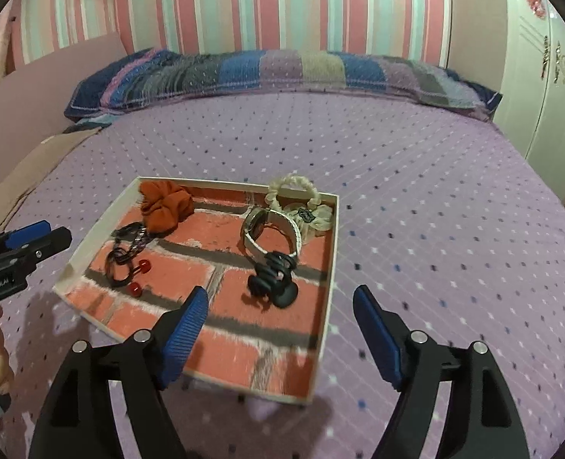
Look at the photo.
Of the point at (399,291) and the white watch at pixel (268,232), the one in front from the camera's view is the point at (399,291).
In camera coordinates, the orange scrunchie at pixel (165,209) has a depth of 0.289m.
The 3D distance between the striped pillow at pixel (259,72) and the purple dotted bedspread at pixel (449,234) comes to 0.829m.
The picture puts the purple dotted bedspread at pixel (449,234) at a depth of 0.286m.
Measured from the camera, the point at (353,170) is 0.391m away.
